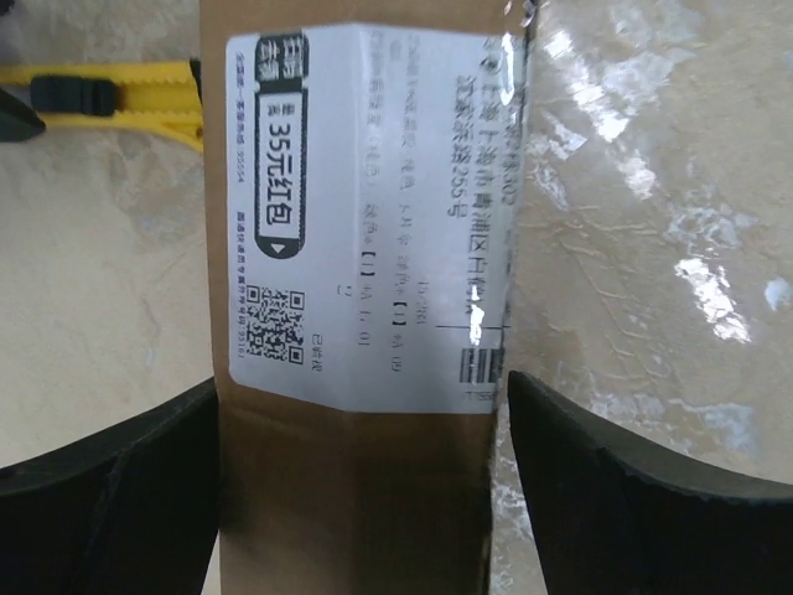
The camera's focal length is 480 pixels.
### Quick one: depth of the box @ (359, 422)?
9.3 cm.

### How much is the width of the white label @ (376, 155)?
Maybe 5.6 cm.

